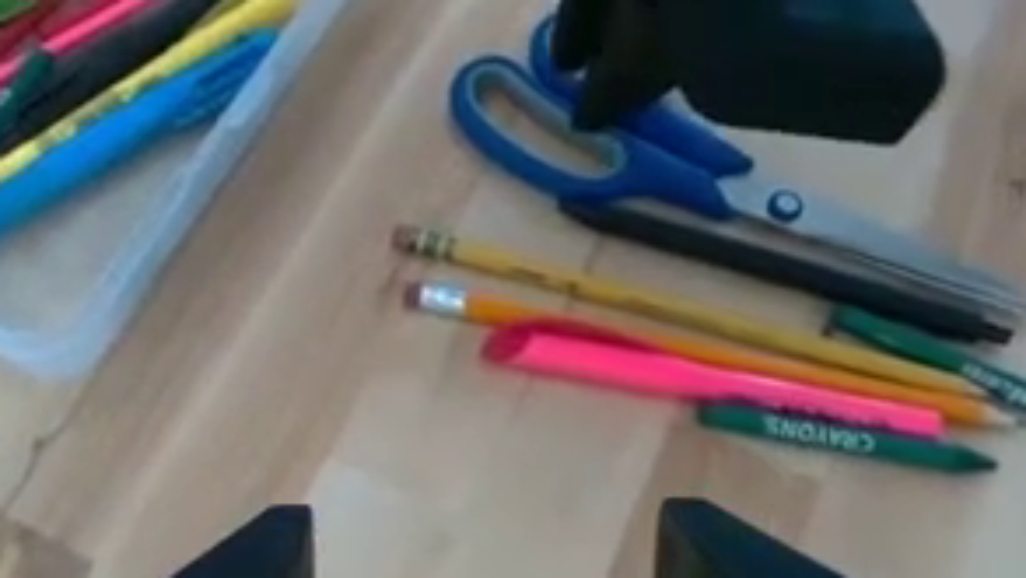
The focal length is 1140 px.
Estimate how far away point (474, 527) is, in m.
0.33
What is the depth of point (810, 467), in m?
0.34
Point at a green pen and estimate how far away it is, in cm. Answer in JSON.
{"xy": [1017, 390], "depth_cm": 34.4}
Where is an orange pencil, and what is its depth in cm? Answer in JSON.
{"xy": [439, 299], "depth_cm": 35.9}
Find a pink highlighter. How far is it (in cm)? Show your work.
Pixel: (558, 348)
Opposite edges: (493, 336), (940, 421)
Apparent size = √((940 − 493)² + (421 − 336)²) = 455 px
Actual size ≈ 13.6 cm
Distance from the camera = focal length × actual size ÷ apparent size = 1140 × 13.6 ÷ 455 = 34.1 cm
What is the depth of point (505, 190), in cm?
38.3
